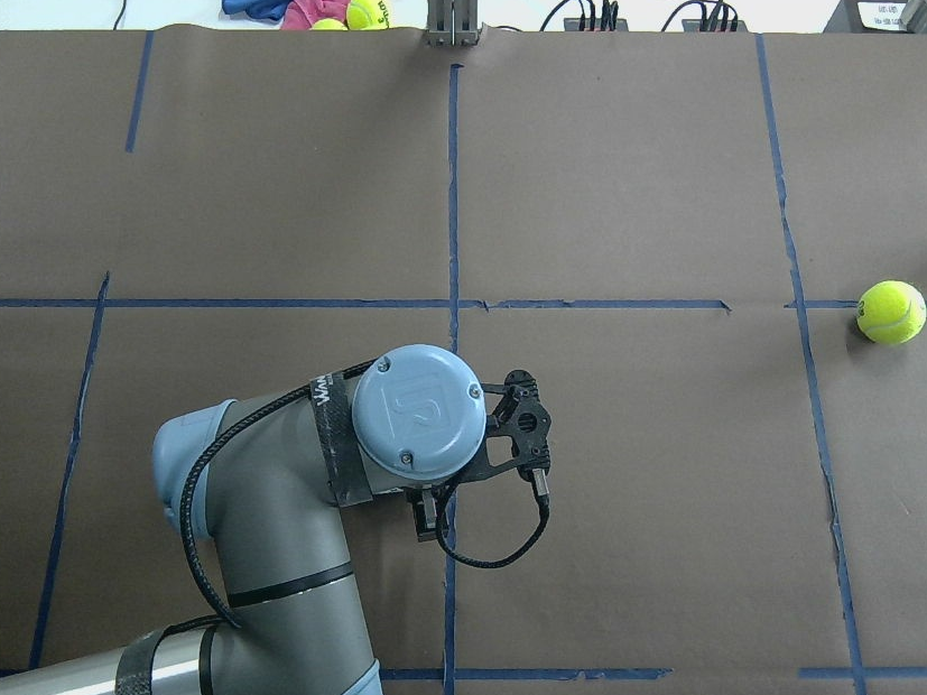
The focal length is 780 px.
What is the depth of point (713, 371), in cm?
86.8
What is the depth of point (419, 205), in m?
0.941
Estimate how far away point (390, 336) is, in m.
0.881
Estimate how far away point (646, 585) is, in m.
0.787
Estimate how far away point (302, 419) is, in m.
0.451
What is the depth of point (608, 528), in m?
0.806
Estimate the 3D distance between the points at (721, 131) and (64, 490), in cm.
87.1
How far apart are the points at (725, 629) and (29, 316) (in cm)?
82.5
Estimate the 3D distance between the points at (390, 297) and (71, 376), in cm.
36.0
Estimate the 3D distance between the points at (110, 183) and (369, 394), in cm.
68.8
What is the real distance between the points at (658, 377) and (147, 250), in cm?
60.9
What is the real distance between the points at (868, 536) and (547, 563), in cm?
33.3
